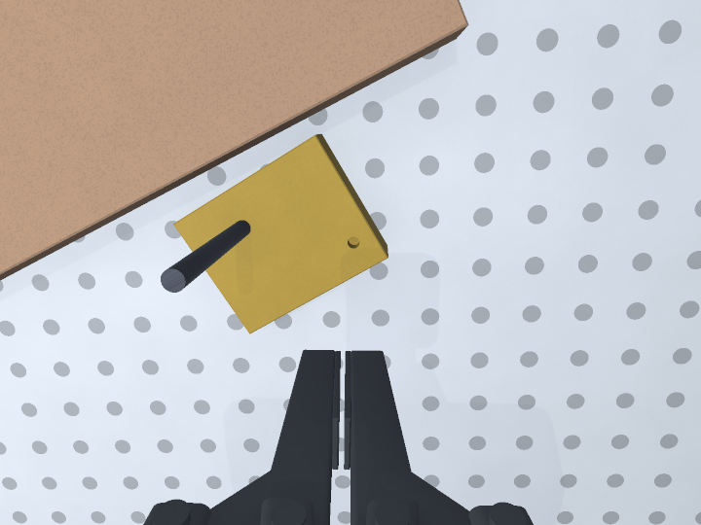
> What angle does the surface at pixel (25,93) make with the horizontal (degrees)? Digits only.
0
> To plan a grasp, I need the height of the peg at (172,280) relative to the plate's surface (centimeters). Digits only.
6.9
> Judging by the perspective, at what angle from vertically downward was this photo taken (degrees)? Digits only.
16
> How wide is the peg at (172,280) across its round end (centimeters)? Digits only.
0.7
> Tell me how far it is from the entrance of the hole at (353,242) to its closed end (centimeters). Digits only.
0.6
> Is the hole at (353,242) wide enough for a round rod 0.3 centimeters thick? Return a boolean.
true
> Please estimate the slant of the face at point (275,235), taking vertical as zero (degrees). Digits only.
90
